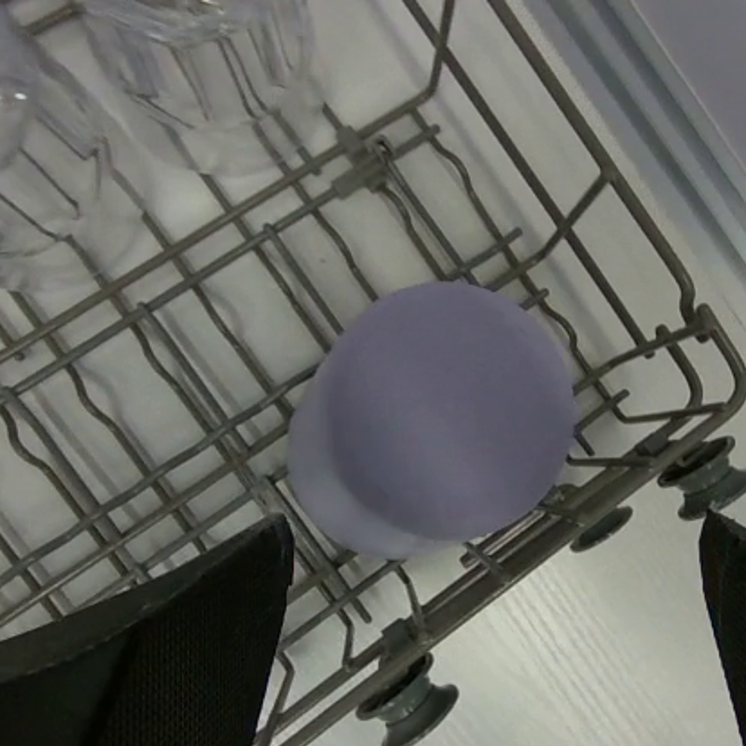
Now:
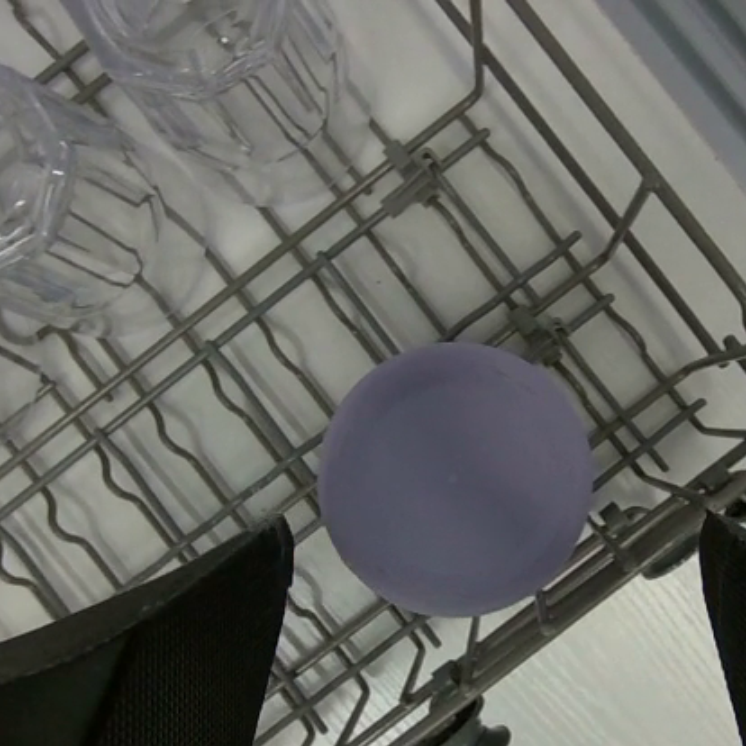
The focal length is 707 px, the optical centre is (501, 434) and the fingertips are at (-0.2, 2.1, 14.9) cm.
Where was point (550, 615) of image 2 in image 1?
[505, 567]
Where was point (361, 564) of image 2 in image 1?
[362, 489]
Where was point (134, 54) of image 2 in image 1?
out of view
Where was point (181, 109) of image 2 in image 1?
[152, 51]
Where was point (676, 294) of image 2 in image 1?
[610, 289]
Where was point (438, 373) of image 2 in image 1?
[440, 308]
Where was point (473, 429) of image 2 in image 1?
[472, 363]
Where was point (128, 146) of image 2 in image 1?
[78, 91]
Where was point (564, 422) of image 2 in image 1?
[555, 363]
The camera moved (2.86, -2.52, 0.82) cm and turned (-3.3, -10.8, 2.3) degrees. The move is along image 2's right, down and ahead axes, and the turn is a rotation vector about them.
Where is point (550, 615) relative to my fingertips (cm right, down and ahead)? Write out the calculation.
Same point in image 1: (505, 567)
Lens distortion: small
Corrected for the turn = (505, 567) rotated by (3.3, 10.8, -2.3) degrees = (644, 524)
Parallax in x = 644 - 550 = 94 px
Pixels from centre = 644 - 501 = 143 px
Depth = (focal length * move right - pixels from centre * move ahead) / parallax = (707 * 2.86 - 143 * 0.82) / 94 = (2022.02 - 117.26) / 94 = 1904.76 / 94 = 20.3 cm
Right of the camera = (x - centre x) * depth / focal length = (550 - 501) * 20.3 / 707 = 1.4 cm
Down from the camera = (y - centre y) * depth / focal length = (615 - 434) * 20.3 / 707 = 5.2 cm
Offset = (right, down, depth) - fingertips = (1.4, 5.2, 20.3) - (-0.2, 2.1, 14.9) = (1.6, 3.1, 5.4) cm
Between the fingers? no
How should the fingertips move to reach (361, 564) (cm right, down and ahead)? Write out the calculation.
Same point in image 1: (362, 489)
Lens distortion: small
Corrected for the turn = (362, 489) rotated by (3.3, 10.8, -2.3) degrees = (499, 450)
Parallax in x = 499 - 361 = 138 px
Pixels from centre = 499 - 501 = -2 px
Depth = (focal length * move right - pixels from centre * move ahead) / parallax = (707 * 2.86 - (-2) * 0.82) / 138 = (2022.02 - (-1.64)) / 138 = 2023.66 / 138 = 14.7 cm
Right of the camera = (x - centre x) * depth / focal length = (361 - 501) * 14.7 / 707 = -2.9 cm
Down from the camera = (y - centre y) * depth / focal length = (564 - 434) * 14.7 / 707 = 2.7 cm
Offset = (right, down, depth) - fingertips = (-2.9, 2.7, 14.7) - (-0.2, 2.1, 14.9) = (-2.7, 0.6, -0.2) cm
Between the fingers? maybe
